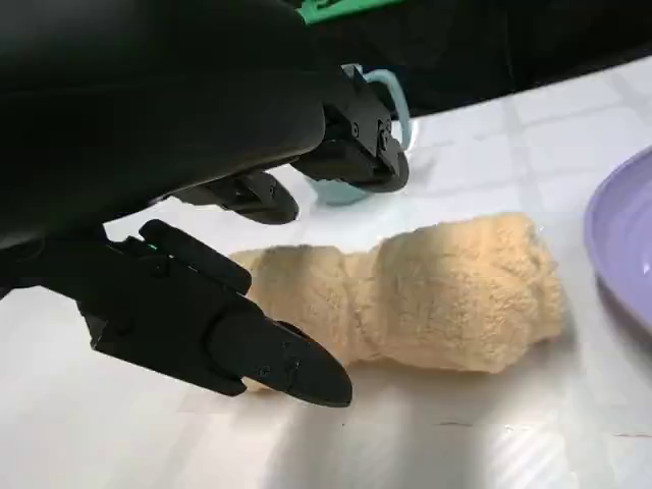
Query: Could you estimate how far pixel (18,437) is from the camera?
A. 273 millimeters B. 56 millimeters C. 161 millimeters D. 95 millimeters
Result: A
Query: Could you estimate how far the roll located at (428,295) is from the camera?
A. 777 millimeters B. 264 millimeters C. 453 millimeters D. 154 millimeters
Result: D
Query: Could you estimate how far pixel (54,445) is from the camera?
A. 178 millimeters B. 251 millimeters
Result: B
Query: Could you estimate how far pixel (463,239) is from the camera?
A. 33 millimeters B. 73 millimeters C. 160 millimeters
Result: C
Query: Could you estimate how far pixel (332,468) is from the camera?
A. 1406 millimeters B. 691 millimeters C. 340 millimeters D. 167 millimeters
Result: D
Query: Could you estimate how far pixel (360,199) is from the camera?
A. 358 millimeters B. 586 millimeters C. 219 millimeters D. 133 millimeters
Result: A
